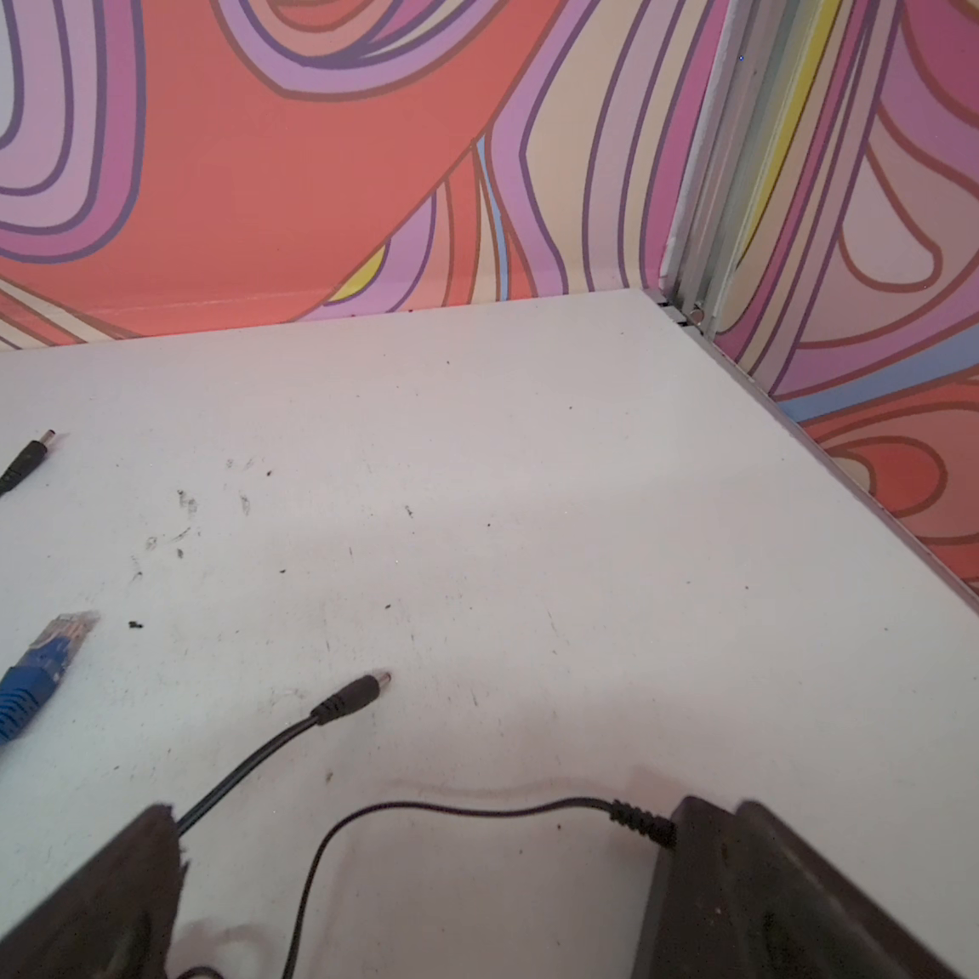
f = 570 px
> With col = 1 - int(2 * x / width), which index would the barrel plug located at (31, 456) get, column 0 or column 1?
Column 1.
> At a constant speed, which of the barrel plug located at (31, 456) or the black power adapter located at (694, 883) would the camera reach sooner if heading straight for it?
The black power adapter.
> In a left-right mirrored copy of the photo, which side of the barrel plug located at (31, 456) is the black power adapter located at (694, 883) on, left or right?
Left.
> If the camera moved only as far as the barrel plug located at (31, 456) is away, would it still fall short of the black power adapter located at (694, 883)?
No.
